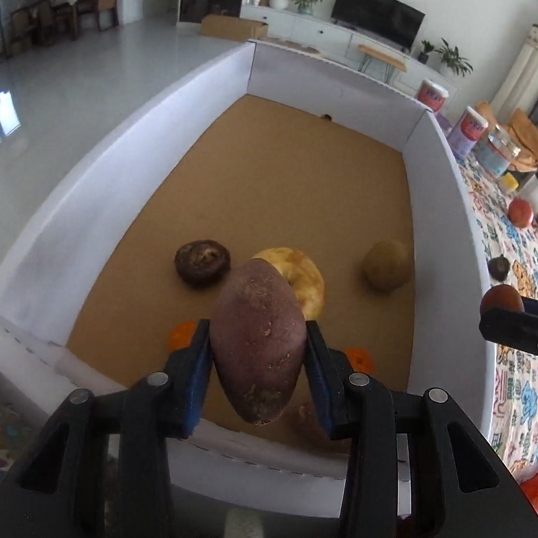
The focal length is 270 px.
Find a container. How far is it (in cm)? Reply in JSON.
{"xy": [431, 92], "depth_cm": 39.5}
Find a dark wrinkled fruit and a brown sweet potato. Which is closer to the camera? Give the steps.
Dark wrinkled fruit: at (202, 263), depth: about 20.6 cm
Brown sweet potato: at (258, 324), depth: about 8.7 cm
Compare the depths: 8.7 < 20.6
Answer: brown sweet potato
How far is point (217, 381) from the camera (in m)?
0.183
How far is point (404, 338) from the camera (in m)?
0.225
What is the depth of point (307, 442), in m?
0.164
